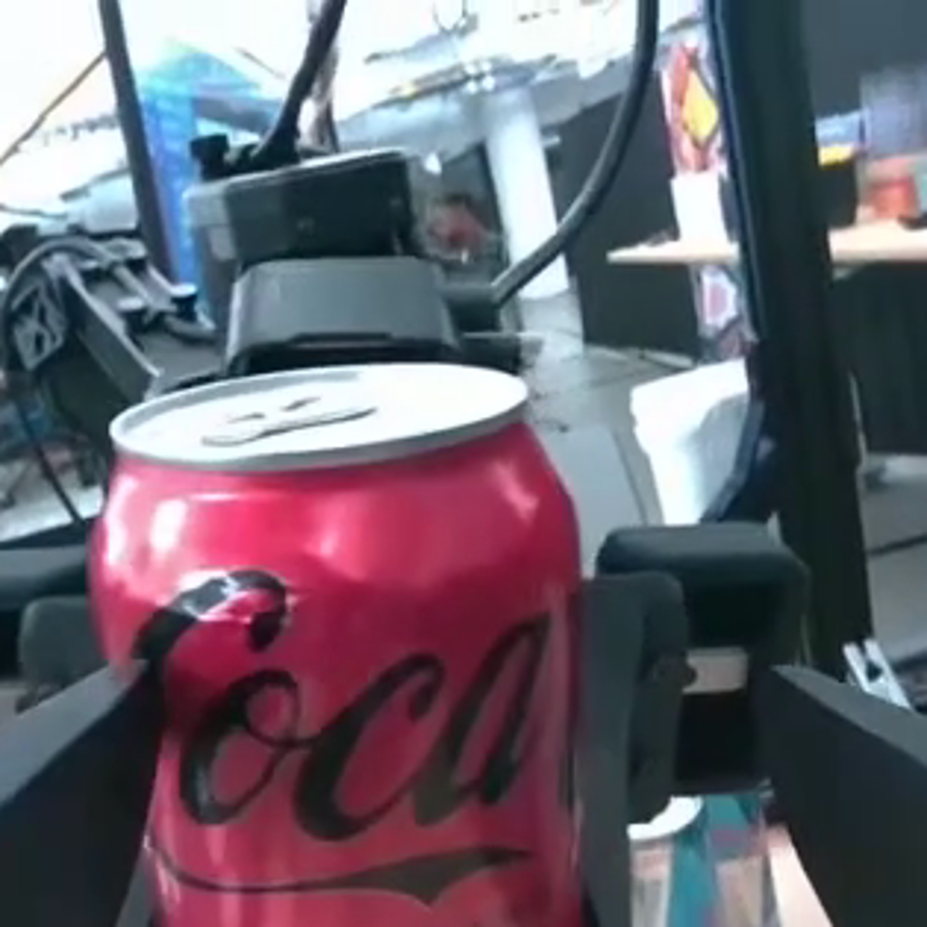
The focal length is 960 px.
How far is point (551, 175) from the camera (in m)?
4.780
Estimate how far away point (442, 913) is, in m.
0.113
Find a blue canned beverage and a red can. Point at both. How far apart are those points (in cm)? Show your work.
Blue canned beverage: pixel (737, 819), depth ≈ 47.3 cm
Red can: pixel (339, 531), depth ≈ 9.9 cm
Offset across the image ≈ 23.1 cm
Depth offset = 47.3 − 9.9 = 37.4 cm
Distance = √(offset across the image² + depth offset²) = √(23.1² + 37.4²) = 44.0 cm
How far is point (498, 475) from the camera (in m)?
0.107
